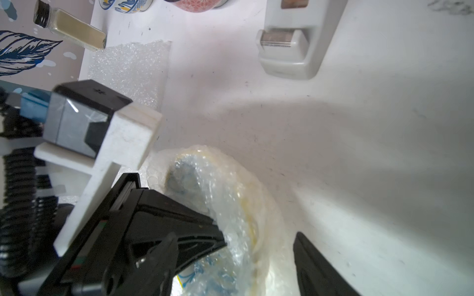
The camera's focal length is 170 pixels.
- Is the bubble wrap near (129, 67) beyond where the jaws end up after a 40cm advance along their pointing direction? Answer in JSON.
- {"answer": false}
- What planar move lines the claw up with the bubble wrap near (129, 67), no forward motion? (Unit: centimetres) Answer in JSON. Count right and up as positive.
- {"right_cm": -21.0, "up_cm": 7.3}
